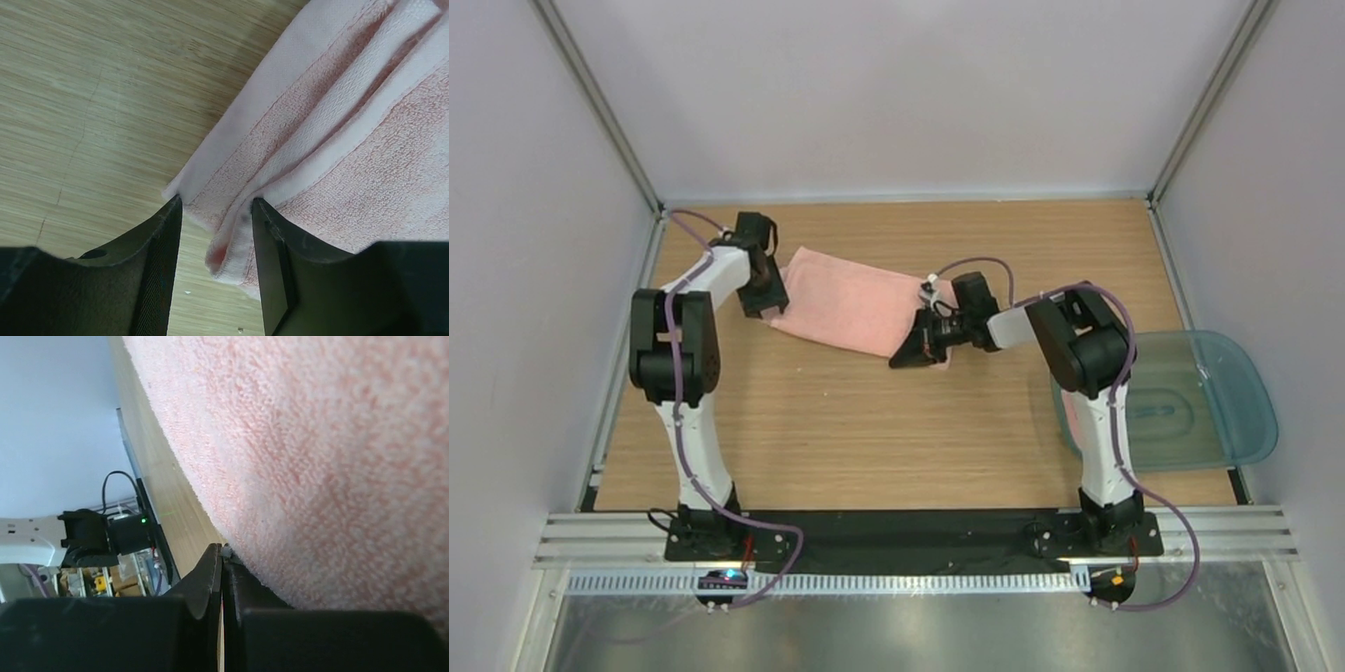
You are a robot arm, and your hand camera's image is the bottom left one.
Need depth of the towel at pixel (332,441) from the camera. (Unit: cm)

6.6 centimeters.

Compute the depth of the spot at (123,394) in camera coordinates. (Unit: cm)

51.8 centimeters.

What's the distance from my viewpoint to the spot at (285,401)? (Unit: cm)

7.7 centimeters.

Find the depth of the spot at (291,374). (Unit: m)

0.074 meters.

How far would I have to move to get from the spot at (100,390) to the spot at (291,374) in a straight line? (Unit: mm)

673 millimeters.

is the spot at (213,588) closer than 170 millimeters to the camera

Yes.

